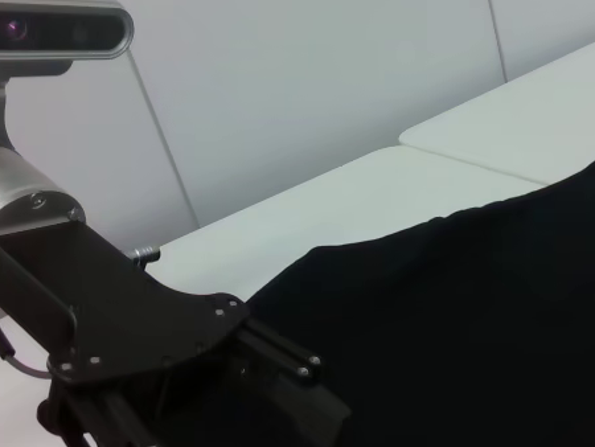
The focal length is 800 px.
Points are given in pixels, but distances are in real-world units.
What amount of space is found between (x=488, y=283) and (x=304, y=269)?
0.149 metres

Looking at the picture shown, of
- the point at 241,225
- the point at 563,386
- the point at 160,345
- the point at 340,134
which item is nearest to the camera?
the point at 160,345

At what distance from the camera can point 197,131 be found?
817 millimetres

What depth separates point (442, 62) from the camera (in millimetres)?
885

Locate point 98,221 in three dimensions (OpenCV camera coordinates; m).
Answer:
(-0.195, -0.002, 0.808)

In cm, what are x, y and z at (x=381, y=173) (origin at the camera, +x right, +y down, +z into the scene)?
(8.0, -4.7, 75.4)

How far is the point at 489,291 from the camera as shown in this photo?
1.610 ft

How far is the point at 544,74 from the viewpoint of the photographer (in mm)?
876

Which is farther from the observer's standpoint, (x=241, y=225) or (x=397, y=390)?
(x=241, y=225)

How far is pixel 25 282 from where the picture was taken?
325 millimetres

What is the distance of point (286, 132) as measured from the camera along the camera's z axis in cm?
84.8

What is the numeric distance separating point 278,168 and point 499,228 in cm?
34.4

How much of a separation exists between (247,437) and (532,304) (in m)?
0.178

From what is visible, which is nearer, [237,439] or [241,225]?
[237,439]

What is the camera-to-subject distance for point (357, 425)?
41.8cm

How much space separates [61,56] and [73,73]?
43.1cm

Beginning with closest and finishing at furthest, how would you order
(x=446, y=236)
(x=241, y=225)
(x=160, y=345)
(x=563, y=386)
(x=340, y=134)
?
(x=160, y=345) < (x=563, y=386) < (x=446, y=236) < (x=241, y=225) < (x=340, y=134)

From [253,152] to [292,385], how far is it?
1.795ft

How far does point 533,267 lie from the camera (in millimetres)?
501

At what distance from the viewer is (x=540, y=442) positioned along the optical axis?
0.368m

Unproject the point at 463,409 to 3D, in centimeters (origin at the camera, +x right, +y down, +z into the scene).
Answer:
(8.3, 9.3, 40.3)

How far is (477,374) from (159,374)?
195 mm

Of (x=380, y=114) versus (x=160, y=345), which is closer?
(x=160, y=345)
